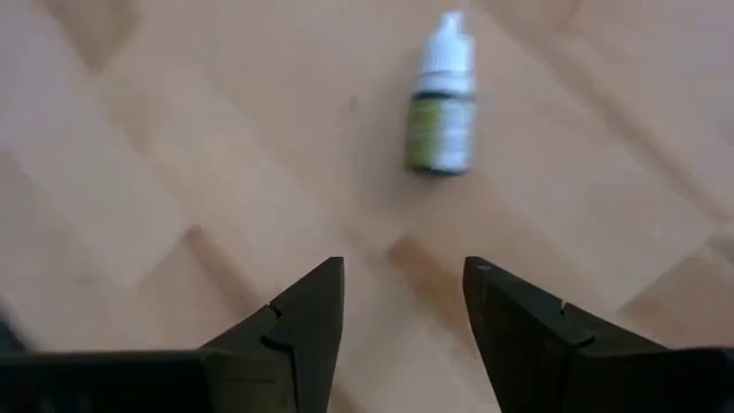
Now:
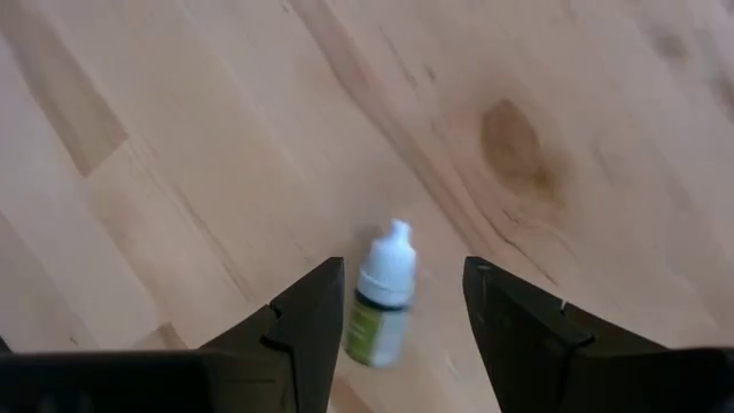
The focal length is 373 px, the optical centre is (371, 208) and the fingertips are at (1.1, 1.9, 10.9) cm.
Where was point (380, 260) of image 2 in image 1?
[432, 49]
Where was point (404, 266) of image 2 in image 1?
[460, 52]
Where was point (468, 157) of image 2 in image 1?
out of view
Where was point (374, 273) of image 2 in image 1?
[428, 64]
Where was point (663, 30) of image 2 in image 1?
out of view
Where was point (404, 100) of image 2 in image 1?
out of view
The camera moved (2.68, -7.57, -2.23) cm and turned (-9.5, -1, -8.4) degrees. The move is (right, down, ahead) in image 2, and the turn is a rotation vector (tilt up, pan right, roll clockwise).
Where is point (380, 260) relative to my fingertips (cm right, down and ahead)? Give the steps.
Same point in image 1: (432, 49)
Lens distortion: small
Without the rotation = (432, 49) rotated by (9.5, 1, 8.4) degrees = (474, -18)
Disparity in y = -18 − 260 = -278 px
Pixels from centre = -18 − 208 = -226 px
Depth = (focal length × move down − pixels from centre × move ahead) / disparity = (373 × (-7.57) − (-226) × (-2.23)) / (-278) = (-2823.61 − 503.98) / (-278) = -3327.59 / (-278) = 12.0 cm
Right of the camera = (x − centre x) × depth / focal length = (380 − 371) × 12.0 / 373 = 0.3 cm
Down from the camera = (y − centre y) × depth / focal length = (260 − 208) × 12.0 / 373 = 1.7 cm
Offset = (right, down, depth) − fingertips = (0.3, 1.7, 12.0) − (1.1, 1.9, 10.9) = (-0.8, -0.2, 1.1) cm
Is that point where the fingertips would close? maybe
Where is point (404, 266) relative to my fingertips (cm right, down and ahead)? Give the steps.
Same point in image 1: (460, 52)
Lens distortion: small
Without the rotation = (460, 52) rotated by (9.5, 1, 8.4) degrees = (504, -10)
Disparity in y = -10 − 266 = -276 px
Pixels from centre = -10 − 208 = -218 px
Depth = (focal length × move down − pixels from centre × move ahead) / disparity = (373 × (-7.57) − (-218) × (-2.23)) / (-276) = (-2823.61 − 486.14) / (-276) = -3309.75 / (-276) = 12.0 cm
Right of the camera = (x − centre x) × depth / focal length = (404 − 371) × 12.0 / 373 = 1.1 cm
Down from the camera = (y − centre y) × depth / focal length = (266 − 208) × 12.0 / 373 = 1.9 cm
Offset = (right, down, depth) − fingertips = (1.1, 1.9, 12.0) − (1.1, 1.9, 10.9) = (0.0, 0.0, 1.1) cm
Is that point where the fingertips would close? maybe
